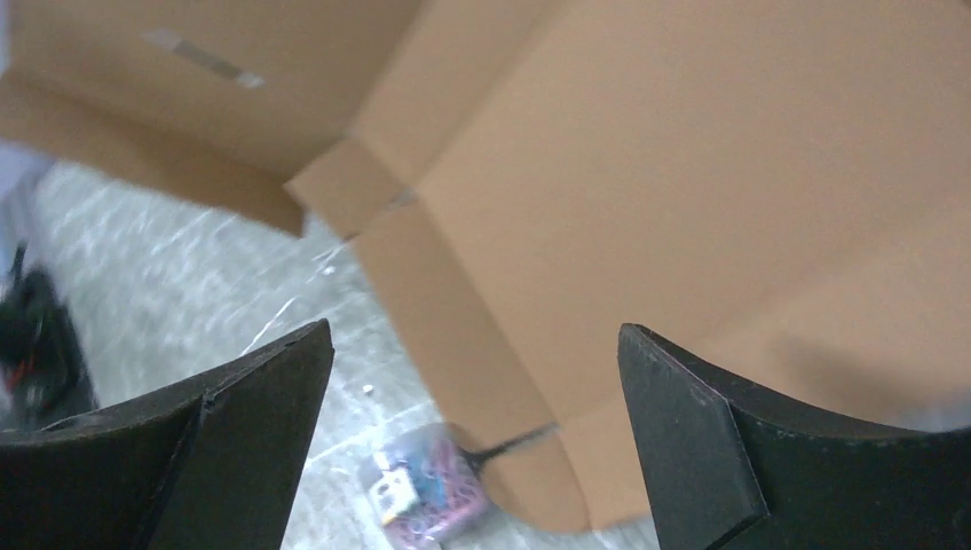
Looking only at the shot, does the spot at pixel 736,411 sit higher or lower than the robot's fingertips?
The spot at pixel 736,411 is lower in the shot.
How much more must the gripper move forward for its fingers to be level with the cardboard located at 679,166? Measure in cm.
Approximately 11.3 cm.
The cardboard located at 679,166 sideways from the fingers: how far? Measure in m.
Should be 0.095 m to the right.
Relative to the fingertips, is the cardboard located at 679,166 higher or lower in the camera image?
In the camera image, the cardboard located at 679,166 appears higher than the fingertips.
